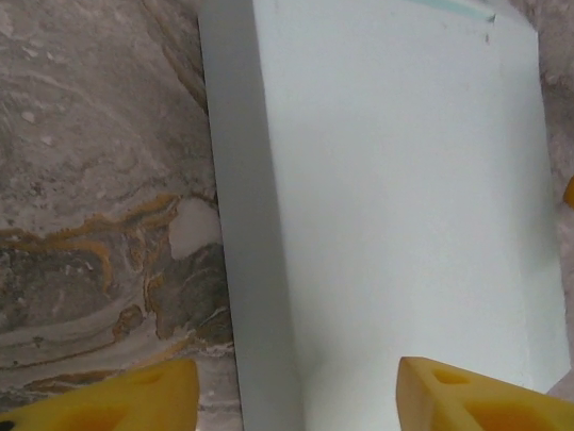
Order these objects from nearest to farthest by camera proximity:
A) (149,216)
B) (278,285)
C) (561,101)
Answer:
1. (278,285)
2. (149,216)
3. (561,101)

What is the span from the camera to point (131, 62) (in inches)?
4.87

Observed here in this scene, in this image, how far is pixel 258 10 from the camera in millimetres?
99

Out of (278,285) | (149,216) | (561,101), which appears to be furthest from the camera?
(561,101)

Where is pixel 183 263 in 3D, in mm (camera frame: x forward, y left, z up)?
(128, 32, -15)

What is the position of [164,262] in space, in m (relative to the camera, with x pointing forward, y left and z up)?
(0.125, 0.037, -0.014)

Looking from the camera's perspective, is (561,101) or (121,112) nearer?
(121,112)

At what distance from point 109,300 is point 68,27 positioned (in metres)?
0.08

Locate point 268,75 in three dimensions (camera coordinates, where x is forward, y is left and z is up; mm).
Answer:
(99, 4, 33)

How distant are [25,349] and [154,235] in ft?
0.14

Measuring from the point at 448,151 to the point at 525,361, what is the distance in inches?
3.44

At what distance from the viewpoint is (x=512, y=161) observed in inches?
6.17

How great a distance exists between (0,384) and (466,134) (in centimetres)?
15.3

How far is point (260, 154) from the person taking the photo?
104mm

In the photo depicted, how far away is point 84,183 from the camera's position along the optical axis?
0.12 metres

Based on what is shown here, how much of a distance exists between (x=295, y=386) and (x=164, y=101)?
0.09m

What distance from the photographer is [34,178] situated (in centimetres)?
10.8

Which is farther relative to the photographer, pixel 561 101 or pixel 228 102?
pixel 561 101

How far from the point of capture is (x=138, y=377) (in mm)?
80

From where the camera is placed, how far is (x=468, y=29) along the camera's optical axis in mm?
145

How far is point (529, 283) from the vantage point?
0.16 meters

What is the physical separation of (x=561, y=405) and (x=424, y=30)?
111 mm
